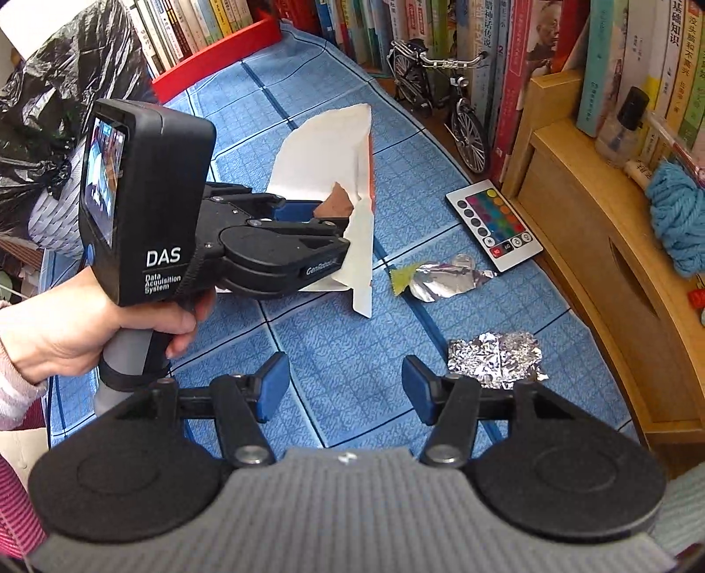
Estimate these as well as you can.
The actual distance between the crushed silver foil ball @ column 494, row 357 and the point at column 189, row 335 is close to 19 cm.
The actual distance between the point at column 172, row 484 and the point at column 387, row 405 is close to 19 cm.
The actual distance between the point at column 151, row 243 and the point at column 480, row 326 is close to 21 cm.
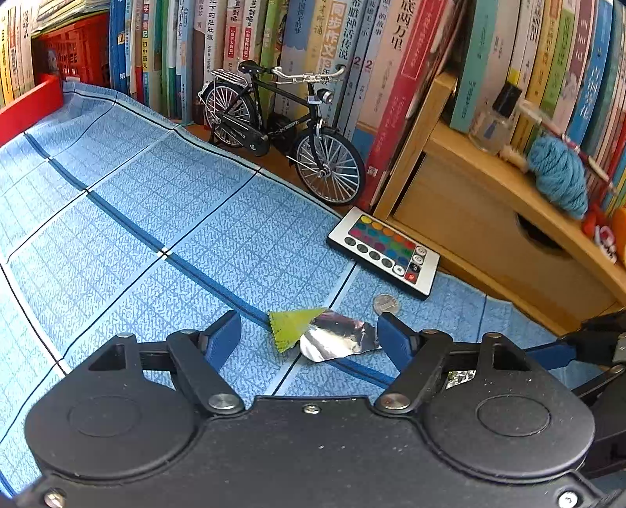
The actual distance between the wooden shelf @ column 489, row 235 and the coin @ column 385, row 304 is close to 10 cm.
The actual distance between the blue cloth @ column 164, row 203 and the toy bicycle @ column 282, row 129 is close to 11 cm.
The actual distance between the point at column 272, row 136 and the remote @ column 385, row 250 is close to 13 cm.
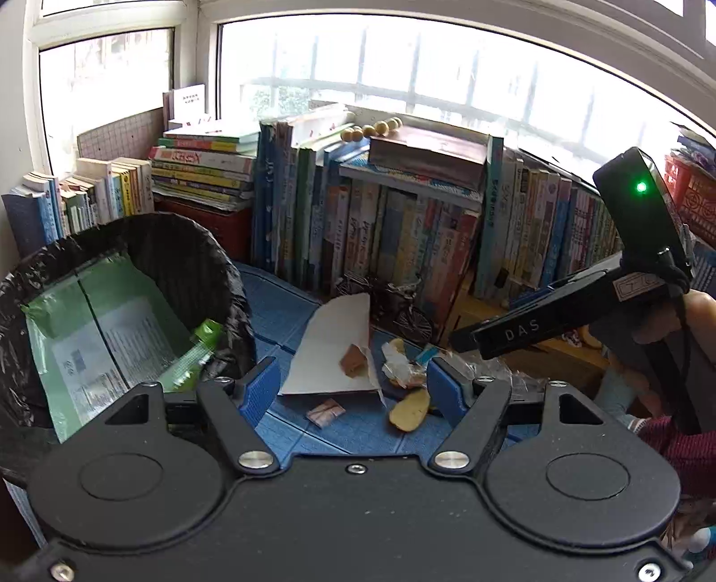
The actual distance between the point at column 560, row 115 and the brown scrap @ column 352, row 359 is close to 57 cm.
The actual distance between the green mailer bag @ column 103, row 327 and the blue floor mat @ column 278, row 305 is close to 31 cm.
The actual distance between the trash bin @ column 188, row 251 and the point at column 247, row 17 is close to 64 cm.
